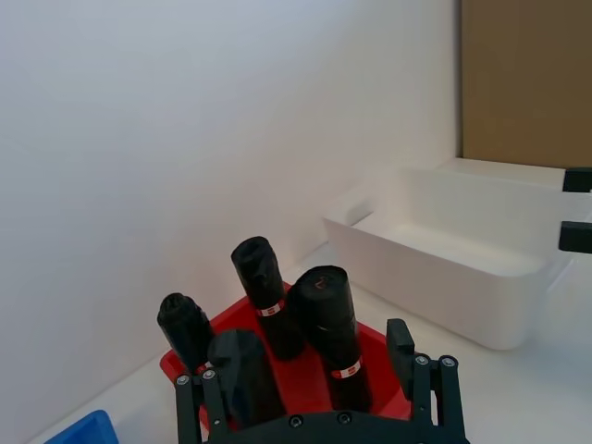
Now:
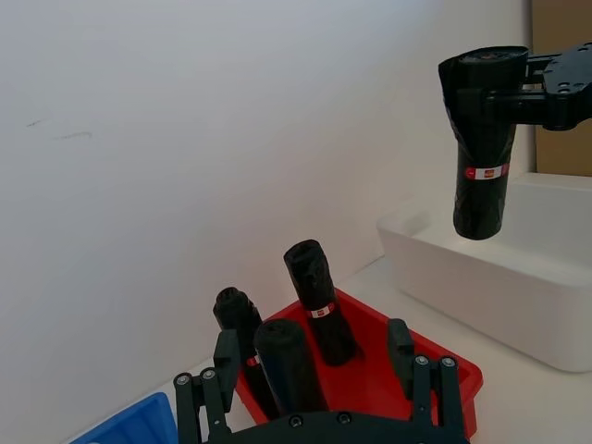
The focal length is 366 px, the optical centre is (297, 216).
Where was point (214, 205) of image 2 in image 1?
[149, 200]
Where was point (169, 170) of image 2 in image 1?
[96, 162]
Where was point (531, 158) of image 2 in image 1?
[458, 143]
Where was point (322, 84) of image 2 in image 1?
[264, 68]
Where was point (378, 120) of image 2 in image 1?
[321, 107]
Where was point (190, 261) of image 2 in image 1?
[124, 261]
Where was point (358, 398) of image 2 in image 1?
[311, 391]
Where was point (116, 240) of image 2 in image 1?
[34, 244]
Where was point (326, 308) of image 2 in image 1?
[277, 306]
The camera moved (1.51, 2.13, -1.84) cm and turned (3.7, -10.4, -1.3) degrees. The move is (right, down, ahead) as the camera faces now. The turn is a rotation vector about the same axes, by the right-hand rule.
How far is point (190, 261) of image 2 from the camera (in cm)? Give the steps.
In image 1: (124, 261)
Lens distortion: small
With the camera's turn undone = (124, 261) rotated by (-3.7, 10.4, 1.3) degrees = (197, 279)
Parallax in y = 279 - 261 = 18 px
Pixels from centre = 279 - 216 = 63 px
Depth = (focal length × move down - pixels from centre × move ahead) / parallax = (366 × 2.13 - 63 × (-1.84)) / 18 = (779.58 - (-115.92)) / 18 = 895.5 / 18 = 49.8 cm
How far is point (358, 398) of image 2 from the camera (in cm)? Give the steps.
In image 1: (311, 391)
Lens distortion: small
With the camera's turn undone = (311, 391) rotated by (-3.7, 10.4, 1.3) degrees = (376, 427)
Parallax in y = 427 - 398 = 29 px
Pixels from centre = 427 - 216 = 211 px
Depth = (focal length × move down - pixels from centre × move ahead) / parallax = (366 × 2.13 - 211 × (-1.84)) / 29 = (779.58 - (-388.24)) / 29 = 1167.82 / 29 = 40.3 cm
